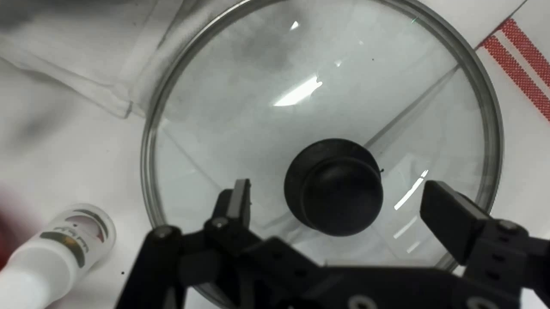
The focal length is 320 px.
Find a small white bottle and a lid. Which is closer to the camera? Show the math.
Small white bottle: at (64, 253), depth ~ 18.1 cm
Lid: at (317, 124), depth ~ 22.1 cm
Comparison: 18.1 < 22.1
Closer to the camera: small white bottle
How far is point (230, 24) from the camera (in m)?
0.206
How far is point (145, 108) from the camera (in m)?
0.217
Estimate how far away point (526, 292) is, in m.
0.268
